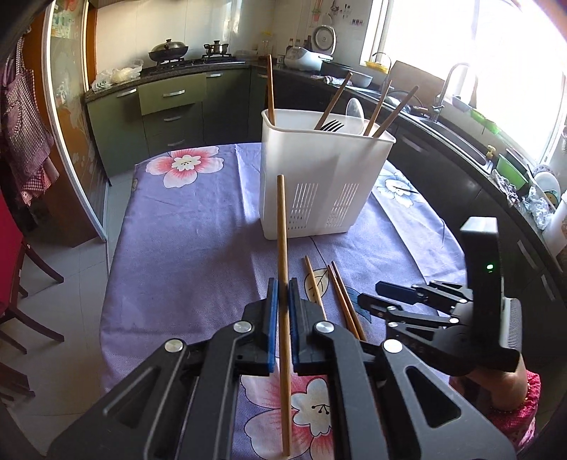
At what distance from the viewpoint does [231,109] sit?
1.53 metres

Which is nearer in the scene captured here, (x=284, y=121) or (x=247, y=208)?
(x=284, y=121)

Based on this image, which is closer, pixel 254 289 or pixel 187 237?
pixel 254 289

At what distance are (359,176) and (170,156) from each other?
1.278ft

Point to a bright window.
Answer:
(508, 65)

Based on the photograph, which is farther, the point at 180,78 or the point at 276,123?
the point at 180,78

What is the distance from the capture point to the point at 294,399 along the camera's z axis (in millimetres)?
163

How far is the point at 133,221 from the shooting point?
283 millimetres

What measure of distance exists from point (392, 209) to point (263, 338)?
14.99 inches

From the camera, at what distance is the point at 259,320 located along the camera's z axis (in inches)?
3.42

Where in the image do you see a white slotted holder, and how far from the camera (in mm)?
(319,177), 222 mm

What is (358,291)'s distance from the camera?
0.837ft

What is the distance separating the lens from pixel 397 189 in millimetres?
426

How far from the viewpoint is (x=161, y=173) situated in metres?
0.37

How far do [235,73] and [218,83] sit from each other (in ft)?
0.52

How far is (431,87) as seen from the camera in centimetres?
82.9

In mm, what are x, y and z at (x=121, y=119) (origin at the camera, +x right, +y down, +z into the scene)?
(-1112, -777, 1054)

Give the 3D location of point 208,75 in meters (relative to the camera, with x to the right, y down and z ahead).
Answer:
(-0.525, -1.118, 1.204)

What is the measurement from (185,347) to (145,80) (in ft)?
5.32
